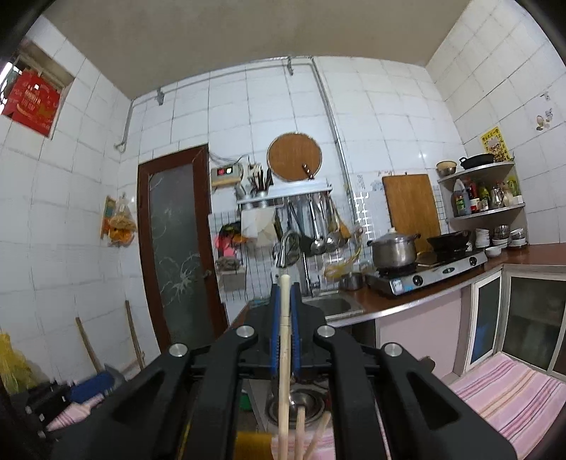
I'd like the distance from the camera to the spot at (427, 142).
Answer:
The spot at (427, 142) sits about 1.43 m away.
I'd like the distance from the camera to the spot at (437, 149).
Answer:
The spot at (437, 149) sits about 1.42 m away.
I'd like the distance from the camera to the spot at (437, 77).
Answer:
The spot at (437, 77) sits about 1.40 m away.
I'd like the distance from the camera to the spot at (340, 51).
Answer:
The spot at (340, 51) sits about 1.42 m away.
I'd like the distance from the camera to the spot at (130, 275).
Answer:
The spot at (130, 275) sits about 1.40 m away.
